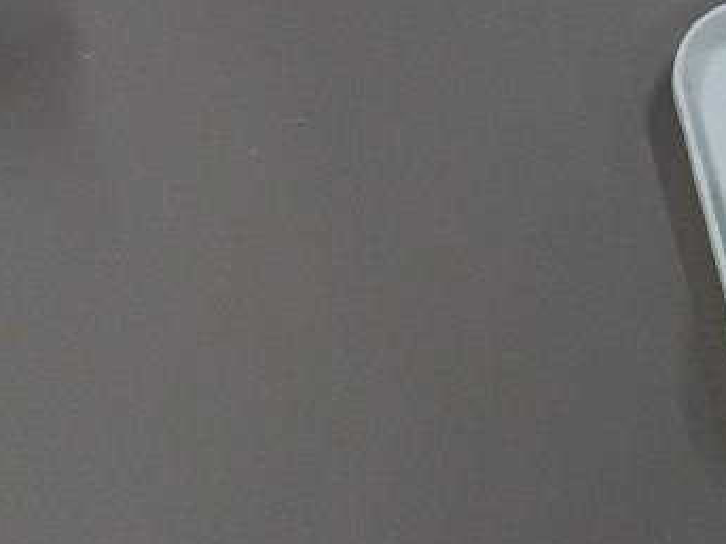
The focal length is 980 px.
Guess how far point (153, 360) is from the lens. 14.7 in
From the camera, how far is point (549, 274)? 15.0 in
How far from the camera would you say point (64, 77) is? 15.4 in
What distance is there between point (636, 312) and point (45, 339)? 8.8 in
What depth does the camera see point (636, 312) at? 14.9 in
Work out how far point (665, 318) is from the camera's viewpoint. 14.9 in
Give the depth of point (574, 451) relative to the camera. 14.6 in
